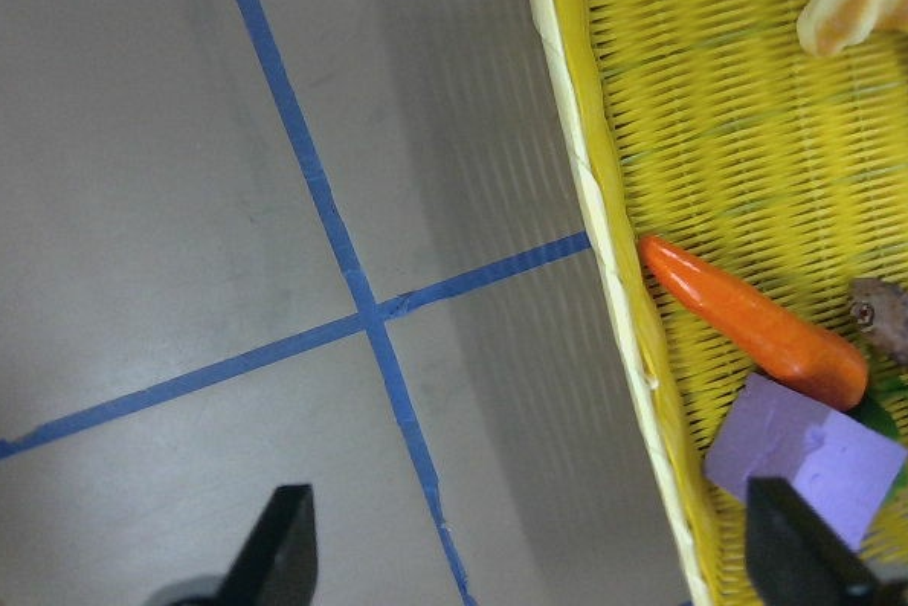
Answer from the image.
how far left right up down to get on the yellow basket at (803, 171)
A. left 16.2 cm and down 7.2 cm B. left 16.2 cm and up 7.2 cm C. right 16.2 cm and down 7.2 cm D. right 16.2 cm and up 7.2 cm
D
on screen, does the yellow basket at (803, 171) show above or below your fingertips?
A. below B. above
B
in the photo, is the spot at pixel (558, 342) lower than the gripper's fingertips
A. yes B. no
B
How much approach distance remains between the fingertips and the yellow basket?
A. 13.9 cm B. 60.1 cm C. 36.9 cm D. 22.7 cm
D
